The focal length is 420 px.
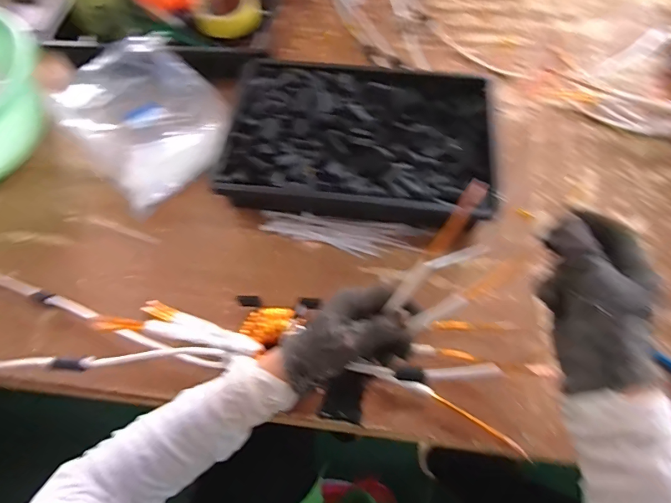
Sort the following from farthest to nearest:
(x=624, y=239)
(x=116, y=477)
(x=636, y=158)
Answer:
(x=636, y=158) → (x=116, y=477) → (x=624, y=239)

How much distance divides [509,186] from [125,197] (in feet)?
1.80

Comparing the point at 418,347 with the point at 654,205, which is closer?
the point at 418,347

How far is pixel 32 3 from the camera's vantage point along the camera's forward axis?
2.518ft

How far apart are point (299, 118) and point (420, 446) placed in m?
0.84

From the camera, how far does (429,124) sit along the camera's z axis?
605 millimetres

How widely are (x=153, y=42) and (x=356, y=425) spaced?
0.61m

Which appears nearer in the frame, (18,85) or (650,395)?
(650,395)

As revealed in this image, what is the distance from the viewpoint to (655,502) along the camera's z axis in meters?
0.26

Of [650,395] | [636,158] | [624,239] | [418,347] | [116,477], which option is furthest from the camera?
[636,158]

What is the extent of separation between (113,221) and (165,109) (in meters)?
0.19

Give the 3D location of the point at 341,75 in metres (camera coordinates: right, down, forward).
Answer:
(0.009, -0.266, 0.633)

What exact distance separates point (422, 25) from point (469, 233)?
43.1cm

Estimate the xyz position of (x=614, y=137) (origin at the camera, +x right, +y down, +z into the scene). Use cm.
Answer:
(41.5, -17.1, 62.5)

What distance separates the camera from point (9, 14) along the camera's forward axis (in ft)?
2.32

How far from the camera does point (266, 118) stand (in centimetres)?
58.3

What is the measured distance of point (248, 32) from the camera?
2.340 ft

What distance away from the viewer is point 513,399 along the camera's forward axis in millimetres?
457

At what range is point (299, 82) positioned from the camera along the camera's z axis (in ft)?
2.02

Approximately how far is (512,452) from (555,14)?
75.3cm

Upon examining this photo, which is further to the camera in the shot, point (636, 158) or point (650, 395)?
point (636, 158)

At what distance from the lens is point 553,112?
2.138ft

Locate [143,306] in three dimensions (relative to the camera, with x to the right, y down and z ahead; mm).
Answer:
(-238, 68, 520)
